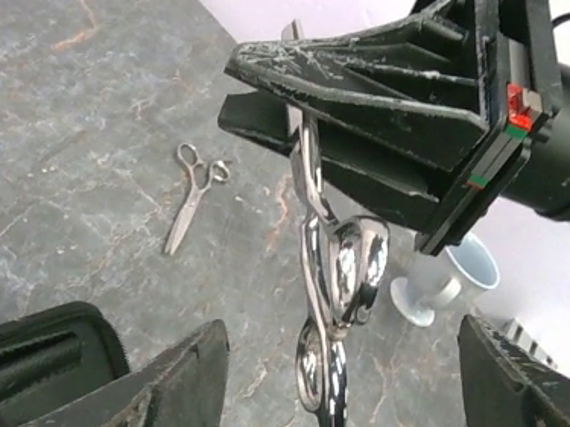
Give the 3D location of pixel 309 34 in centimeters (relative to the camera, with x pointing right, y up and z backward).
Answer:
(3.4, 23.8, -81.3)

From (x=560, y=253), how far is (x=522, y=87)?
0.611 meters

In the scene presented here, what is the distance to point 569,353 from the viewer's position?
764mm

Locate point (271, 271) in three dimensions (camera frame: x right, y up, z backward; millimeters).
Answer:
(-12, -55, -563)

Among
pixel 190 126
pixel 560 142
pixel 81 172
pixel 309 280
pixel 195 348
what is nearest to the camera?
pixel 195 348

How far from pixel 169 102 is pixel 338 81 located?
47.5cm

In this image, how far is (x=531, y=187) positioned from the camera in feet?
0.723

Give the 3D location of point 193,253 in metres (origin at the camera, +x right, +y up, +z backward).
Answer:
(-0.077, -0.034, -0.521)

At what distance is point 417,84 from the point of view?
0.652 feet

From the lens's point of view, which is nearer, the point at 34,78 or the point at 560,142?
the point at 560,142

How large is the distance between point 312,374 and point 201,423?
37 millimetres

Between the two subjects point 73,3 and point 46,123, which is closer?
point 46,123

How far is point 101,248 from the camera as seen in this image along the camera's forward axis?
18.33 inches

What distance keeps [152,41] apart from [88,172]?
250 millimetres

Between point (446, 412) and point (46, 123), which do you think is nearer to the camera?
point (46, 123)

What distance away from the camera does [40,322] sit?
338 millimetres

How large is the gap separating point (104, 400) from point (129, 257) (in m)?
0.391

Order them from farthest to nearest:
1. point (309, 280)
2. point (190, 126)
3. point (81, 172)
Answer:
point (190, 126) → point (81, 172) → point (309, 280)

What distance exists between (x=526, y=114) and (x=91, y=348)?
11.11 inches

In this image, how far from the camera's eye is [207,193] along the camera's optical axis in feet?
1.910

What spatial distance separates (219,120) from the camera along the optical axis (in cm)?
19.9

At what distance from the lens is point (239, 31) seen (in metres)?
0.864

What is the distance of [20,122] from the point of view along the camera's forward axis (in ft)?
1.657
